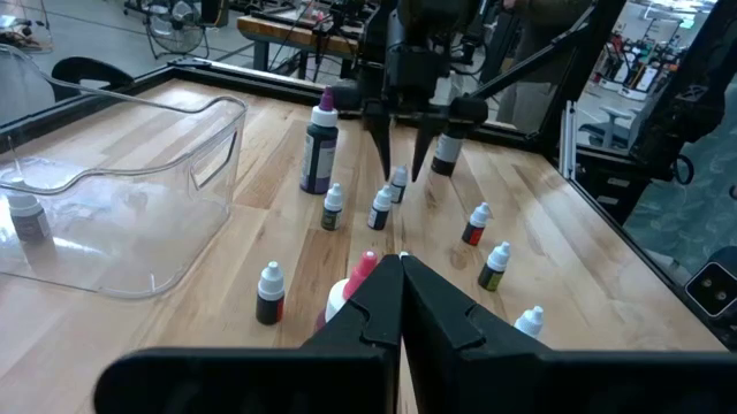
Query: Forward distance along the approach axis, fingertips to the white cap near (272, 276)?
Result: 4.7 in
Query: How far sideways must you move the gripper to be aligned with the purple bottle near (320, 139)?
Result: left: 2.6 in
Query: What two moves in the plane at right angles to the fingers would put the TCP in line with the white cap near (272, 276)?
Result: left: 3.0 in, down: 2.8 in
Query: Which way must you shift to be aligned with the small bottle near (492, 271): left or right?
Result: right
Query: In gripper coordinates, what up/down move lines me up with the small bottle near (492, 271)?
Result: down: 4.4 in
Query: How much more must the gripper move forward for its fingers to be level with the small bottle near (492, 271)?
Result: 7.9 in
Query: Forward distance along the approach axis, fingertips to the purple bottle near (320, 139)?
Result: 12.0 in
